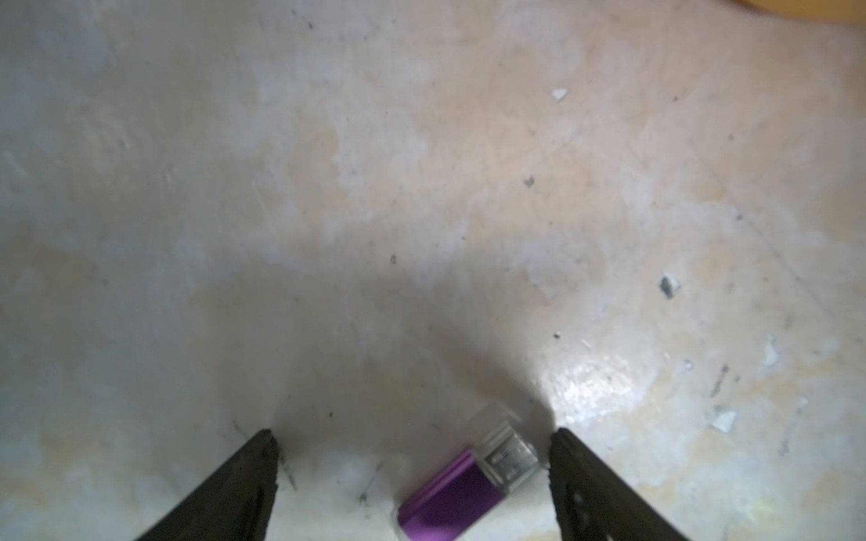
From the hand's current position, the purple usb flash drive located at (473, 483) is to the right.
